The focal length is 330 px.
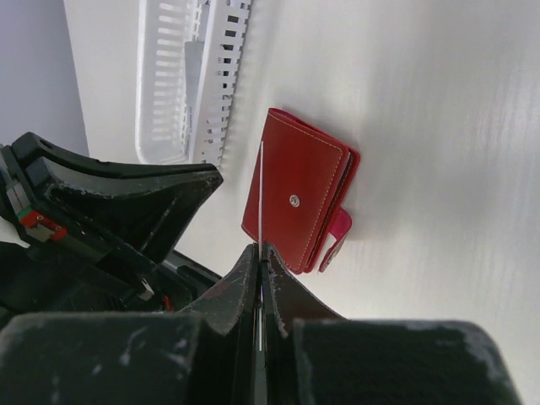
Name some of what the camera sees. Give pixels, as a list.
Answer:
- grey credit card (261, 194)

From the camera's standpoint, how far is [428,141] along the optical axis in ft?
0.58

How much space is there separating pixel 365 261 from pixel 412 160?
74 mm

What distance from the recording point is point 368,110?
19.7 centimetres

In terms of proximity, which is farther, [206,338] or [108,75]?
[108,75]

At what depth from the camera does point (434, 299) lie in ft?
0.63

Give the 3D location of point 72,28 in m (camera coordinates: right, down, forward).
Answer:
(-0.321, -0.287, 0.530)

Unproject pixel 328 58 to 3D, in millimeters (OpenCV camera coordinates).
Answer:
(37, -93, 209)

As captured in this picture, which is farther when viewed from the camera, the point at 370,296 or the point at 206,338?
the point at 370,296

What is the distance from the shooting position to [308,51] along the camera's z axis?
0.22 metres

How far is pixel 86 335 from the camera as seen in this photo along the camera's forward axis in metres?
0.03

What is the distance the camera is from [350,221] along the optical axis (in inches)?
8.71

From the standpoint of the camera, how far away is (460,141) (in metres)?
0.17

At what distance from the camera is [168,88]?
0.33 meters

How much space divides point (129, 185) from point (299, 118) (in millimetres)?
120

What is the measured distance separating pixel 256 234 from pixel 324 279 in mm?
69

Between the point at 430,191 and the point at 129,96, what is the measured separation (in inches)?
15.22

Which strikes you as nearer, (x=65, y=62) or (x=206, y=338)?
(x=206, y=338)
